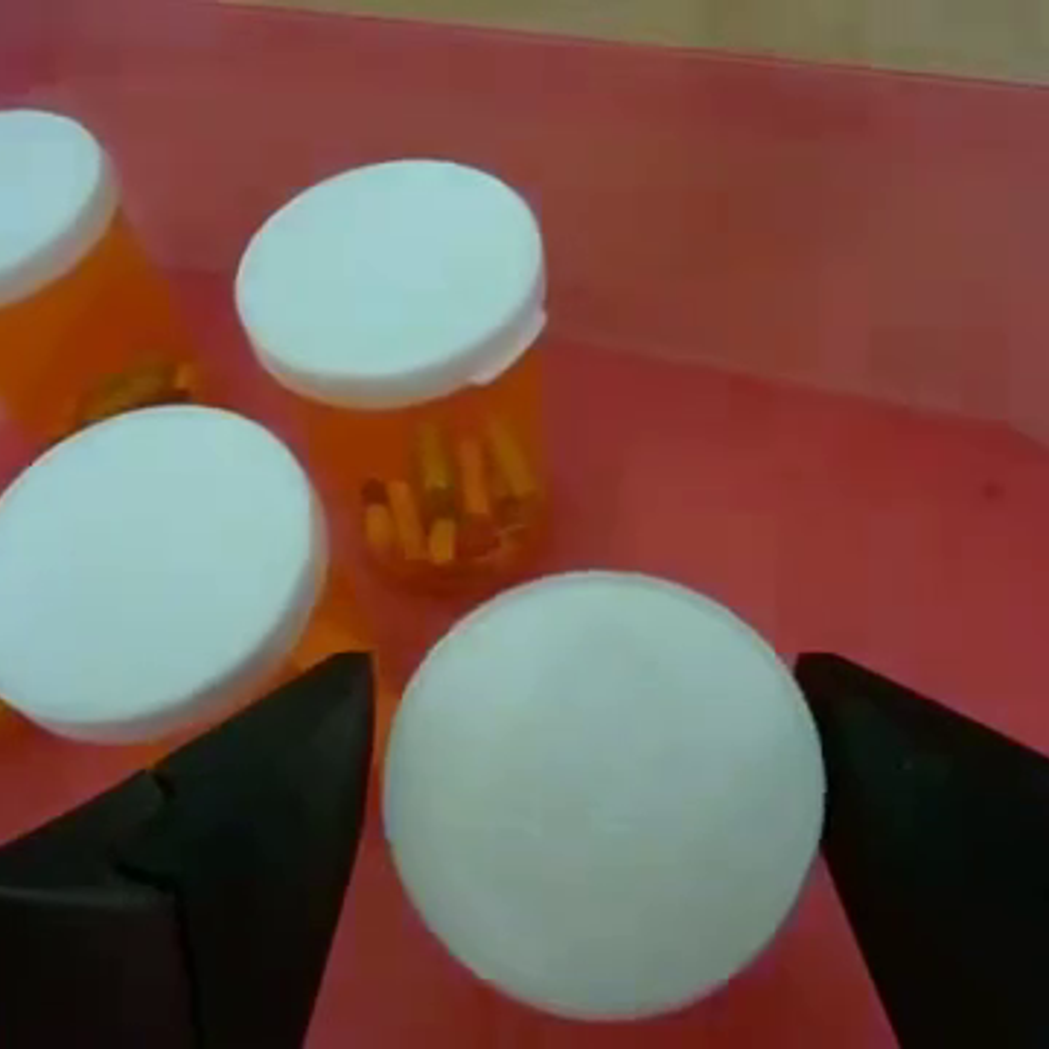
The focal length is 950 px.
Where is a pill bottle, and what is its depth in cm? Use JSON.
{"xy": [389, 275], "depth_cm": 14.0}
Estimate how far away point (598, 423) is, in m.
0.20
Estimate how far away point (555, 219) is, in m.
0.19
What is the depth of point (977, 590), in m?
0.17
